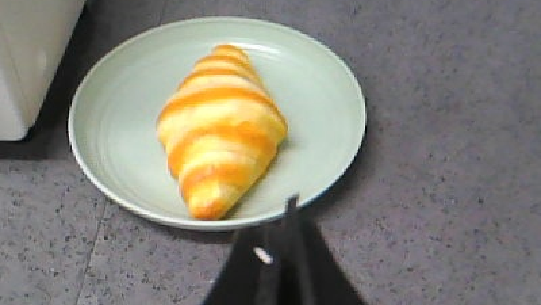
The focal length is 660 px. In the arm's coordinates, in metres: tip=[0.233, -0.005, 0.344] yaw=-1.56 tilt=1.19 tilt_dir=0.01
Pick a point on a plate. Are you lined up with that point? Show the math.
Plate: at (122, 95)
Spot straight below the gripper: below the picture
Offset right in the picture ≈ -0.111 m
Offset up in the picture ≈ 0.285 m
Picture right, in the arm's axes = (cos(yaw), sin(yaw)) = (cos(-1.56), sin(-1.56)) = (0.011, -1.000)
Picture up, in the arm's axes = (-sin(yaw), cos(yaw)) = (1.000, 0.011)
Move = offset right × picture right + offset up × picture up = -0.111 × (0.011, -1.000) + 0.285 × (1.000, 0.011) = (0.284, 0.114) m
Target = tip + move = (0.233, -0.005) + (0.284, 0.114) = (0.517, 0.109) m
Distance to move = √(0.284² + 0.114²) = 0.306 m
Lined up (within 0.02 m)? 0.306 ≥ 0.02, so no
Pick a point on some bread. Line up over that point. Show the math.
Bread: at (221, 126)
Spot straight below the gripper: below the picture
Offset right in the picture ≈ -0.035 m
Offset up in the picture ≈ 0.220 m
Picture right, in the arm's axes = (cos(yaw), sin(yaw)) = (cos(-1.56), sin(-1.56)) = (0.011, -1.000)
Picture up, in the arm's axes = (-sin(yaw), cos(yaw)) = (1.000, 0.011)
Move = offset right × picture right + offset up × picture up = -0.035 × (0.011, -1.000) + 0.220 × (1.000, 0.011) = (0.220, 0.037) m
Target = tip + move = (0.233, -0.005) + (0.220, 0.037) = (0.453, 0.032) m
Distance to move = √(0.220² + 0.037²) = 0.223 m
Lined up before moving (within 0.02 m)? 0.223 ≥ 0.02, so no
